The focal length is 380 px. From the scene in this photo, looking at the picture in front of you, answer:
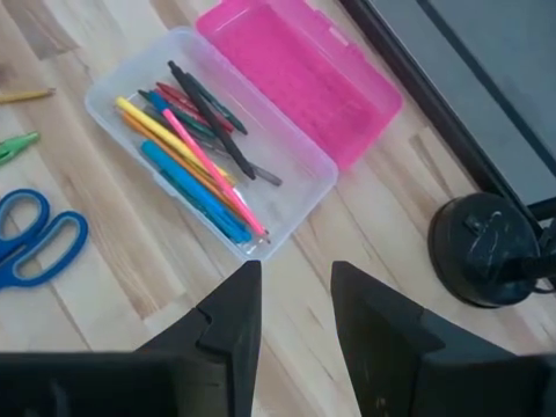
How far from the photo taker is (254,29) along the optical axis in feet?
1.412

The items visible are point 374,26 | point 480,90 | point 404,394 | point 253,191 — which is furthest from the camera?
point 480,90

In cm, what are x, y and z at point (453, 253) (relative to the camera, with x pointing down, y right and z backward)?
(4.7, 18.2, -39.7)

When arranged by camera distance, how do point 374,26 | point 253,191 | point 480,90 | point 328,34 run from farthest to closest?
point 480,90
point 374,26
point 328,34
point 253,191

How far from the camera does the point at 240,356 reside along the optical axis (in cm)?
6.7

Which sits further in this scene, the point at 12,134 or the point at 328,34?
the point at 328,34

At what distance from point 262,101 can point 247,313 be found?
12.67 inches

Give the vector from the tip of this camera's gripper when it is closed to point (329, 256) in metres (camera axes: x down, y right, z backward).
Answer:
(0.029, 0.046, -0.273)

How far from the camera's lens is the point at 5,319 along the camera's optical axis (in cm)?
28.2

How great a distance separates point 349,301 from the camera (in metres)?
0.090

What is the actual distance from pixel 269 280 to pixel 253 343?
27.5cm

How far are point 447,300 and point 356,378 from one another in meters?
0.365

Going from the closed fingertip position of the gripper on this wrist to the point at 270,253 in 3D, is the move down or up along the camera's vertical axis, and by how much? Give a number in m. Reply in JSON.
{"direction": "down", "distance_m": 0.023}

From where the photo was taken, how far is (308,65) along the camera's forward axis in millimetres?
438

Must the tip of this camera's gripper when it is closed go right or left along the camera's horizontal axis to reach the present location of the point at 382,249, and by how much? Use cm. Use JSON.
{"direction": "right", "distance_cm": 10.5}

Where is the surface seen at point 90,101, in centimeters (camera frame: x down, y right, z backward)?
(-10.2, -17.8, -34.9)

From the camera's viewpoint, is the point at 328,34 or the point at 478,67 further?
the point at 478,67

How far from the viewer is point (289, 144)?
0.385 m

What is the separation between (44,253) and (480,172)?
1.550 feet

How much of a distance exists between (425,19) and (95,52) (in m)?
1.880

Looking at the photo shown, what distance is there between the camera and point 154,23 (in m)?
0.399

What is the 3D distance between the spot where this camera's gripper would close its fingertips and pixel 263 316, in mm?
249

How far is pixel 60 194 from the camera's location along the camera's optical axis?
321 millimetres

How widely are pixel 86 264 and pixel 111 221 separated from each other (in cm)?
4.2

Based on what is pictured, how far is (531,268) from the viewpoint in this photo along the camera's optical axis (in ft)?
1.311

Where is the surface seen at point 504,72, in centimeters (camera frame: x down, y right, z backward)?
(-66.7, 110.8, -188.5)

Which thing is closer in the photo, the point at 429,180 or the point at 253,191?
the point at 253,191
